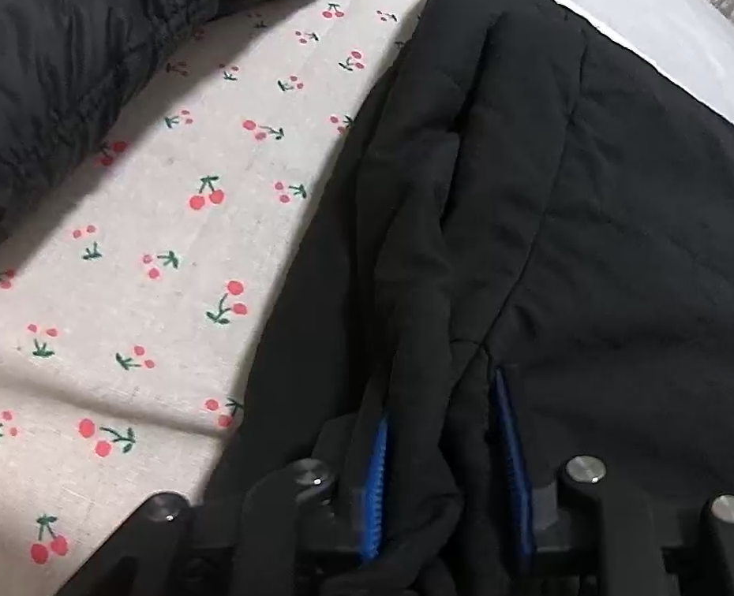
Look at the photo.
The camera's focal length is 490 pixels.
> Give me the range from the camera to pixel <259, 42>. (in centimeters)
21.4
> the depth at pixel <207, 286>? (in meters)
0.161
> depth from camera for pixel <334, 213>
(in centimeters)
16.0
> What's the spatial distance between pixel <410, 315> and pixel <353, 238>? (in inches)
1.7
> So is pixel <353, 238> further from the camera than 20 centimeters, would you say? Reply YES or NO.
NO
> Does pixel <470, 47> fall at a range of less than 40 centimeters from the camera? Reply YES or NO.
YES
